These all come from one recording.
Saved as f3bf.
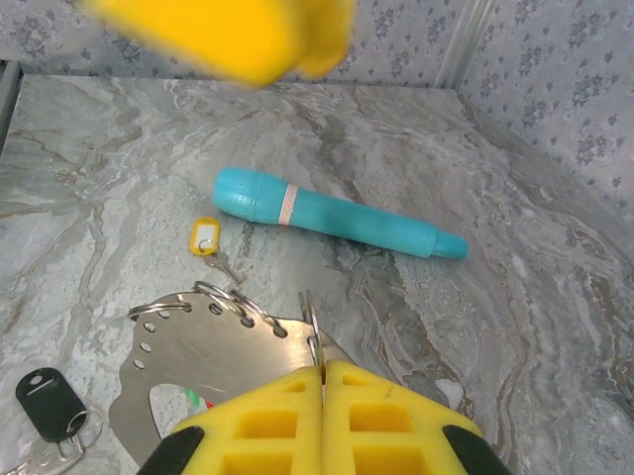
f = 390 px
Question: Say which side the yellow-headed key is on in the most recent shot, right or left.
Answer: left

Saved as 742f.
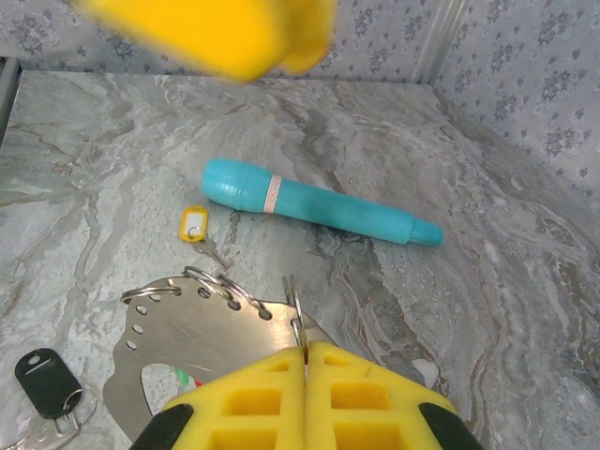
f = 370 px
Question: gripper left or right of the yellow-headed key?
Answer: right

